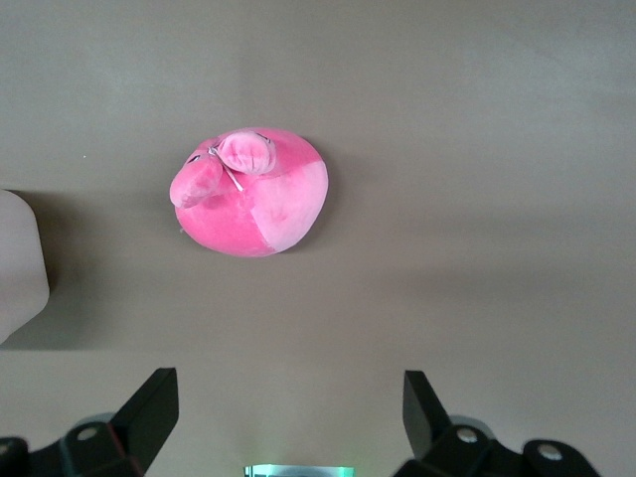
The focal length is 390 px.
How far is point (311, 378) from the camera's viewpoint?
2.029ft

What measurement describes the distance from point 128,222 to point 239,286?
0.610 feet

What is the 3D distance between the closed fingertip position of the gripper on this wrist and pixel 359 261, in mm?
406

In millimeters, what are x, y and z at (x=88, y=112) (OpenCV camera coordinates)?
(-313, -172, 514)

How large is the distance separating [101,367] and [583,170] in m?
0.786

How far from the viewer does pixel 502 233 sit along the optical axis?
54.7cm

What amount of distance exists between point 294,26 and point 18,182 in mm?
444

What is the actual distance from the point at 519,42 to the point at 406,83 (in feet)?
0.483

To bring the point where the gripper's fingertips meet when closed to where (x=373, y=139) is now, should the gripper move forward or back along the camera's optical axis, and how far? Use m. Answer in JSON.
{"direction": "forward", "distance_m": 0.353}

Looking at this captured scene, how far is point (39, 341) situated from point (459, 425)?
0.712m

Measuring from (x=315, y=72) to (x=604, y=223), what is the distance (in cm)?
45.4

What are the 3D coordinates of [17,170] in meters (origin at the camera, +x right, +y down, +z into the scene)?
(-0.429, -0.098, 0.538)

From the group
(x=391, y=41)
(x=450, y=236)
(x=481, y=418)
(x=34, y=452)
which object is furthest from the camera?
(x=481, y=418)

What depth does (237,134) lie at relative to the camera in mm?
356

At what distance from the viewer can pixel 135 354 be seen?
0.615 metres

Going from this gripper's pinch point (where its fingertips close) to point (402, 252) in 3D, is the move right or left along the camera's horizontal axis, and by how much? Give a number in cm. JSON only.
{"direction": "right", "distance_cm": 13.0}

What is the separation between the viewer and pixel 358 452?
65.8 cm

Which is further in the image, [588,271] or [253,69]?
[588,271]

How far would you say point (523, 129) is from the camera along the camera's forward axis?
1.667ft

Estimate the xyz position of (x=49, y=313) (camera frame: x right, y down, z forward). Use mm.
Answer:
(-427, 116, 599)

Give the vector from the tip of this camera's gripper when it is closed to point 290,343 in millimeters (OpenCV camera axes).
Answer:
(-36, 102, 439)

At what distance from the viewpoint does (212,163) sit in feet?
1.170

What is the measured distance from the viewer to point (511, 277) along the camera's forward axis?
0.564 m

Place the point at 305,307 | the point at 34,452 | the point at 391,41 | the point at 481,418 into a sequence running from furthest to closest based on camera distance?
the point at 481,418 > the point at 305,307 > the point at 391,41 > the point at 34,452

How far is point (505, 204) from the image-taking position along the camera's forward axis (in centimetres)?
53.6

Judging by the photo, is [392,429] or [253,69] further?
[392,429]
